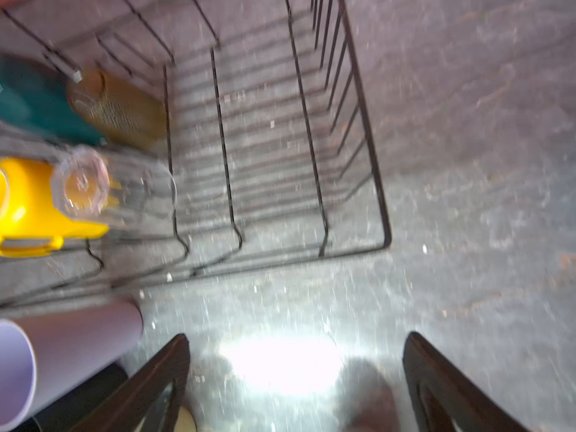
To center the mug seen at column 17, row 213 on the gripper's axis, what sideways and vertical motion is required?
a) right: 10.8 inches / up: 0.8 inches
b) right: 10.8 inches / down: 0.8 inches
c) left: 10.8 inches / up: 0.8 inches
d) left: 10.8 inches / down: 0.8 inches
d)
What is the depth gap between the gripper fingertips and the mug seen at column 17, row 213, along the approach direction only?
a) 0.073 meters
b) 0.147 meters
b)
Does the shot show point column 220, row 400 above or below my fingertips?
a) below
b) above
a)
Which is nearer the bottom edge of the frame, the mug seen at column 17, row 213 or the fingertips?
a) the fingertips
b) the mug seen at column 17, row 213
a)
